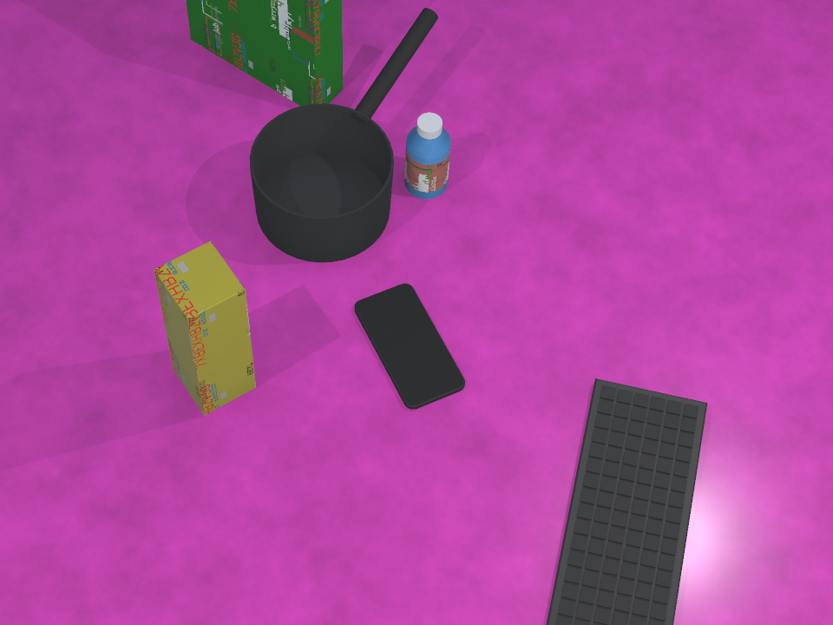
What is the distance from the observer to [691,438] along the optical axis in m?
1.78

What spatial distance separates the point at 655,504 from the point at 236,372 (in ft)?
1.59

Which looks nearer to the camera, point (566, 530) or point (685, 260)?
point (566, 530)

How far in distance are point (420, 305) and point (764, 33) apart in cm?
64.1

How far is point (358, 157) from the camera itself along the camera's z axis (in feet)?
6.48

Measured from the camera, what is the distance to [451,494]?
175.0 cm

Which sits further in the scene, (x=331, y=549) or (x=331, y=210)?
(x=331, y=210)

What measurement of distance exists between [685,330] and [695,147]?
10.84 inches

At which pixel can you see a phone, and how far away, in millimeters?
(409, 346), 1838 millimeters

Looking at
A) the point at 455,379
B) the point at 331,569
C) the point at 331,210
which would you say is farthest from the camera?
the point at 331,210

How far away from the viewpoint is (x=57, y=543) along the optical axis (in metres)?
1.70

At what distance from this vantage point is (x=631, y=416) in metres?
1.79

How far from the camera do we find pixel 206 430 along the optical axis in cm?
178.1

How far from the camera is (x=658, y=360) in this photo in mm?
1849

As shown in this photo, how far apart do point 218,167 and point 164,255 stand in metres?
0.14

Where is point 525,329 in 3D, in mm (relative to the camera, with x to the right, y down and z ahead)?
(128, 20, 1865)

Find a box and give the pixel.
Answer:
(206,326)

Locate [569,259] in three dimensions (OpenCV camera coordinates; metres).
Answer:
(0.185, -0.065, 1.920)

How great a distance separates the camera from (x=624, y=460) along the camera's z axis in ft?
5.77
